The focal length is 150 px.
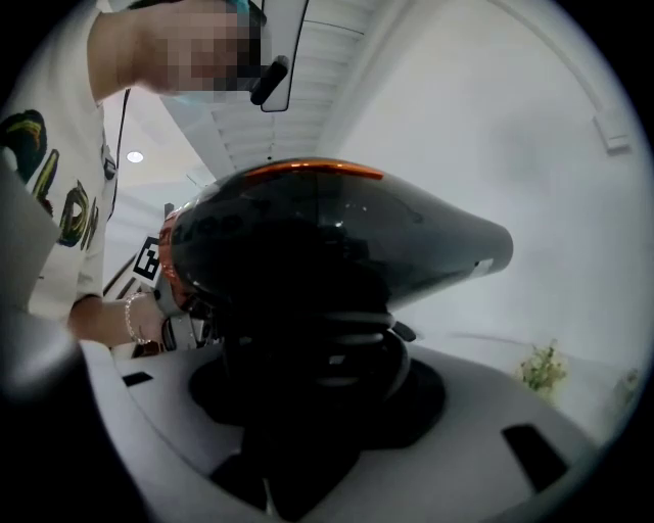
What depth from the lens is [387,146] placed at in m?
0.769

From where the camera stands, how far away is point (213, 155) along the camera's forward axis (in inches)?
48.57

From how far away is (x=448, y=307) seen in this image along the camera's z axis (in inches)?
24.84

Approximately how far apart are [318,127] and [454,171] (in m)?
1.691

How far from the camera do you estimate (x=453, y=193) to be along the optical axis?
510 mm

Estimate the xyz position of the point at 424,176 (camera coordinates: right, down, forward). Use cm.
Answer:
(47.8, -40.2, 61.8)

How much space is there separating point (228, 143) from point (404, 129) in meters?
1.801

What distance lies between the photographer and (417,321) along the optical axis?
2.782 feet

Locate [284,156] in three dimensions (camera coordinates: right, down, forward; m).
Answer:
(-0.588, -1.479, 1.952)

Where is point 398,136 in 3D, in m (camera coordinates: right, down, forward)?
(0.401, -0.680, 0.674)

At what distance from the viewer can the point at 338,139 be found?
1.274m

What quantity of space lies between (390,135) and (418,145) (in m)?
0.223

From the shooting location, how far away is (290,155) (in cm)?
196.7

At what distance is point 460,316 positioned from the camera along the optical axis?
0.563m

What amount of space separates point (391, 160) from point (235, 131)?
5.271ft

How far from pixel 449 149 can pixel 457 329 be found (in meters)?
0.813

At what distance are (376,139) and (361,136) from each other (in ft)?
0.659

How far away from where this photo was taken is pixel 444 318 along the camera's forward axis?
0.656 m
